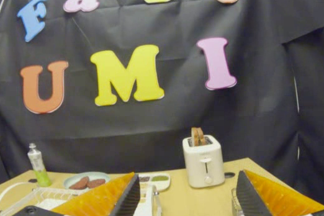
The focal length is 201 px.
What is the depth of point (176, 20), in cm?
98.6
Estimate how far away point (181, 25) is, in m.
0.98
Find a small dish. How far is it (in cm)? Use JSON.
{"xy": [156, 179], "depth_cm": 67.4}
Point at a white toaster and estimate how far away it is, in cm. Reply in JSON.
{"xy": [203, 161], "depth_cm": 60.5}
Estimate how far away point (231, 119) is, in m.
0.99
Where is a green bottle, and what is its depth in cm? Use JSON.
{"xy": [39, 167], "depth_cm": 59.4}
